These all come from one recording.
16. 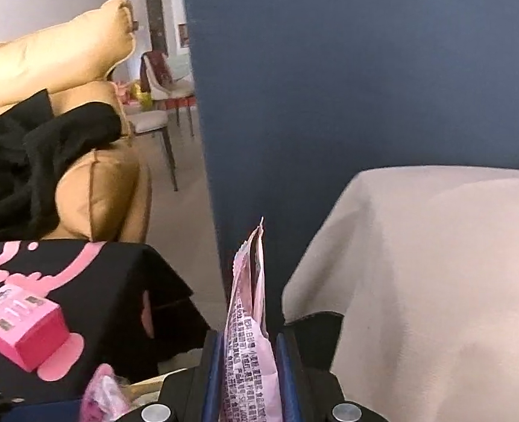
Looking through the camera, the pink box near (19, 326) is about 31 centimeters away.
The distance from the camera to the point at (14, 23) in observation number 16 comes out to 235 centimeters.
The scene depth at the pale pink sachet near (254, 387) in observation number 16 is 9 centimeters.
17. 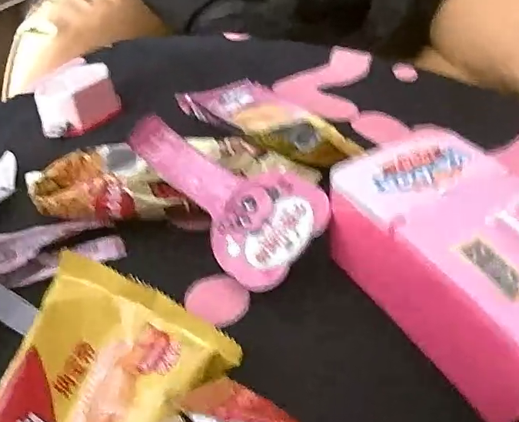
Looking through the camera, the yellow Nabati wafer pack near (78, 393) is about 15 centimeters away.
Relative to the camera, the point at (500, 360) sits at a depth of 13 centimeters.
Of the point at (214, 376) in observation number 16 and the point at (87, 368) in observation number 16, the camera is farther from the point at (87, 368) in observation number 16.
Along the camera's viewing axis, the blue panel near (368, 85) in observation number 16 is 35 centimeters out.
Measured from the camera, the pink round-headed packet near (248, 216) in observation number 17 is 20 centimeters away.
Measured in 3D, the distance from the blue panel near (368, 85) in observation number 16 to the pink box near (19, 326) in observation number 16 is 43 centimeters.
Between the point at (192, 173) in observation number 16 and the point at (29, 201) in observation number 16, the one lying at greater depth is the point at (192, 173) in observation number 16.
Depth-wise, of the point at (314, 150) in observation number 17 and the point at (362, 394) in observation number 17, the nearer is the point at (362, 394) in observation number 17.
